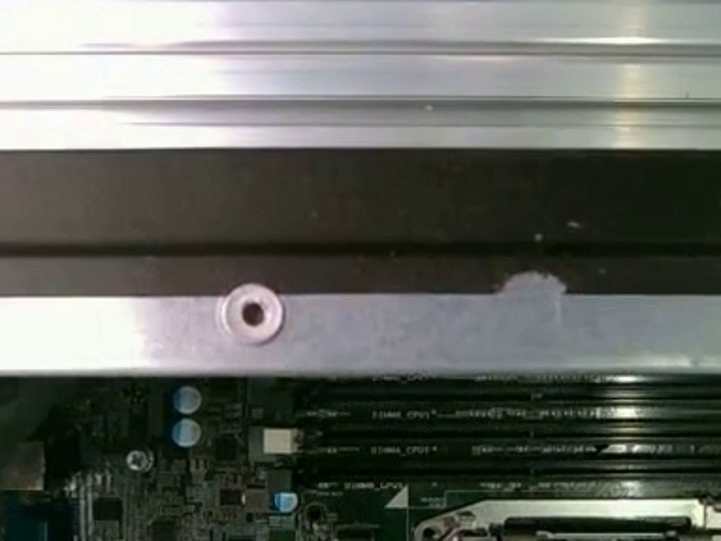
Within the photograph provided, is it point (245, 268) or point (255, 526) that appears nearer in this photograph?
point (245, 268)

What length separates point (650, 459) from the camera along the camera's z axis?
0.689 ft

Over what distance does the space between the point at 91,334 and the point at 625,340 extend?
4.4 centimetres

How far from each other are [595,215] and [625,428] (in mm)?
167

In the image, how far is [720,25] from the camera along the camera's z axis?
0.235m

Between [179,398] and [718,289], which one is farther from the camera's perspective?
[179,398]

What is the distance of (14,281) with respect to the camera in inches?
2.39

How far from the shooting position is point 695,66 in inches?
9.33

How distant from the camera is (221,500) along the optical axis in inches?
8.14

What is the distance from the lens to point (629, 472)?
0.210m

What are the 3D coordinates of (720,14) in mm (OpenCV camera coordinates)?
(110, -78, 235)

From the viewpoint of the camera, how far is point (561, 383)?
212mm

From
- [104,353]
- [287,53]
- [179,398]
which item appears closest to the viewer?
[104,353]

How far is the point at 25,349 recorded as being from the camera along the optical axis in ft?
0.198

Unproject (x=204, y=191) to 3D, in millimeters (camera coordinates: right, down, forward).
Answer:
(-13, -6, 61)

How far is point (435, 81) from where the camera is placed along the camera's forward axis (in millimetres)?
233

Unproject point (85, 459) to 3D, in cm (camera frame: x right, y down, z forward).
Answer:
(-7.9, 5.4, 20.8)

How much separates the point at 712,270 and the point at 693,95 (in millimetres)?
197

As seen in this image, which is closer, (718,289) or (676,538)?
(718,289)

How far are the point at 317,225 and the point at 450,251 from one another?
11mm

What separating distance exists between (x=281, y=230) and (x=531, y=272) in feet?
0.068

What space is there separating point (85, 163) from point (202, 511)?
167 mm

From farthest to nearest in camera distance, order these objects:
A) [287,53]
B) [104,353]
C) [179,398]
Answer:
[287,53] > [179,398] > [104,353]
